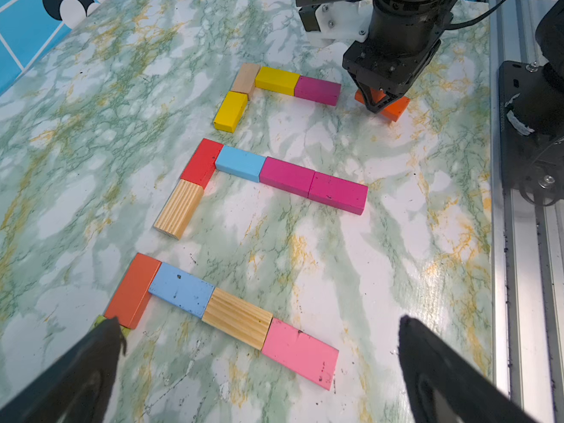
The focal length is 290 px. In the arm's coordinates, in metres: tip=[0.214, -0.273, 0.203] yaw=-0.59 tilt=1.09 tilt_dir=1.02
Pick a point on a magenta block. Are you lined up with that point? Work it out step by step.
Magenta block: pixel (344, 194)
Where the gripper would land if it went straight down: (271, 367)
Error right in the image ~ 0.086 m
Error up in the image ~ 0.149 m
Image right, in the arm's axes = (cos(yaw), sin(yaw)) = (cos(-0.59), sin(-0.59)) = (0.831, -0.556)
Image up, in the arm's axes = (-sin(yaw), cos(yaw)) = (0.556, 0.831)
Move = error right * image right + error up * image up = 0.086 * (0.831, -0.556) + 0.149 * (0.556, 0.831) = (0.154, 0.076) m
Target = tip + move = (0.214, -0.273) + (0.154, 0.076) = (0.368, -0.197) m
Distance to move = sqrt(0.154**2 + 0.076**2) = 0.172 m
Lined up (within 0.02 m)? 0.172 >= 0.02, so no
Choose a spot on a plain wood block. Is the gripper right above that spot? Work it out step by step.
Plain wood block: pixel (232, 314)
Where the gripper would land if it went straight down: (271, 367)
Error right in the image ~ -0.034 m
Error up in the image ~ 0.038 m
Image right, in the arm's axes = (cos(yaw), sin(yaw)) = (cos(-0.59), sin(-0.59)) = (0.831, -0.556)
Image up, in the arm's axes = (-sin(yaw), cos(yaw)) = (0.556, 0.831)
Move = error right * image right + error up * image up = -0.034 * (0.831, -0.556) + 0.038 * (0.556, 0.831) = (-0.007, 0.050) m
Target = tip + move = (0.214, -0.273) + (-0.007, 0.050) = (0.207, -0.223) m
Distance to move = sqrt((-0.007)**2 + 0.050**2) = 0.050 m
Lined up (within 0.02 m)? 0.050 >= 0.02, so no
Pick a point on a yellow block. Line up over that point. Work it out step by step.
Yellow block: pixel (235, 103)
Where the gripper would land if it went straight down: (271, 367)
Error right in the image ~ -0.037 m
Error up in the image ~ 0.289 m
Image right, in the arm's axes = (cos(yaw), sin(yaw)) = (cos(-0.59), sin(-0.59)) = (0.831, -0.556)
Image up, in the arm's axes = (-sin(yaw), cos(yaw)) = (0.556, 0.831)
Move = error right * image right + error up * image up = -0.037 * (0.831, -0.556) + 0.289 * (0.556, 0.831) = (0.130, 0.261) m
Target = tip + move = (0.214, -0.273) + (0.130, 0.261) = (0.344, -0.012) m
Distance to move = sqrt(0.130**2 + 0.261**2) = 0.292 m
Lined up before the move (within 0.02 m)? 0.292 >= 0.02, so no
